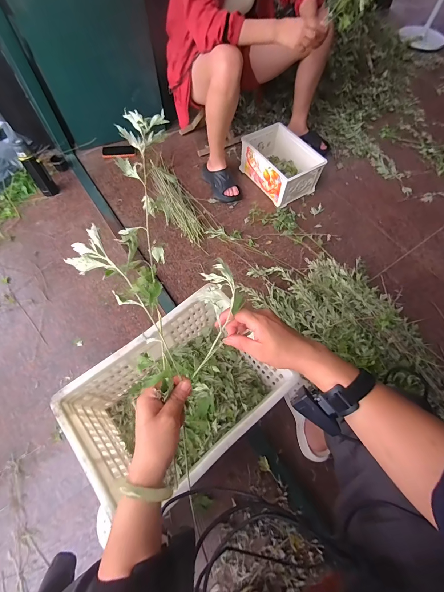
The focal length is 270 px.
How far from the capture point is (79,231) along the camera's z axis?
112.6 cm

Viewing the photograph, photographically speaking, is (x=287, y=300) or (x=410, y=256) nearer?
(x=287, y=300)

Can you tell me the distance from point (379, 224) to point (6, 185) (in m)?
1.698

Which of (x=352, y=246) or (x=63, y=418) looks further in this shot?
(x=352, y=246)

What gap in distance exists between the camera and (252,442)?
0.795m

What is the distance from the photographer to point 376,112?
1470mm

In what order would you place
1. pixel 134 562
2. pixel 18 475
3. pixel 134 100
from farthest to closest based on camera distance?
1. pixel 134 100
2. pixel 18 475
3. pixel 134 562

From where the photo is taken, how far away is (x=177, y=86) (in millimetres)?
1081

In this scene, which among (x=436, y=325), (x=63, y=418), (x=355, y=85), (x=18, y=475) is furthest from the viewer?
(x=355, y=85)

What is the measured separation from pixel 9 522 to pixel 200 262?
0.964 meters

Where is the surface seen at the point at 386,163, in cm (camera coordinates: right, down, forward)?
(81.6, -65.4, 132.5)

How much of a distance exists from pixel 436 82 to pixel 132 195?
182.5 cm

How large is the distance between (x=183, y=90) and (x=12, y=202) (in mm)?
913

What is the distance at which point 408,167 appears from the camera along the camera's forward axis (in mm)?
1301

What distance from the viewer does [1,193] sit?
48.66 inches

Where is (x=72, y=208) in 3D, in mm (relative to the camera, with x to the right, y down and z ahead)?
(-680, -396, 1214)

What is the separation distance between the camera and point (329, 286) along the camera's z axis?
0.983 metres

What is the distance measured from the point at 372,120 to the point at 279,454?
1698 millimetres

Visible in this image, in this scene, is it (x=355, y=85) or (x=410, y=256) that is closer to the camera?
(x=410, y=256)

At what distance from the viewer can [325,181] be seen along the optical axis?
130.8 centimetres

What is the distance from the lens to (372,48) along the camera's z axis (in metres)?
1.405

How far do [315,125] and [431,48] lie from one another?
38.79 inches

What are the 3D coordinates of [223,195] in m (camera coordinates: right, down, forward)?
(0.008, -0.460, 1.231)
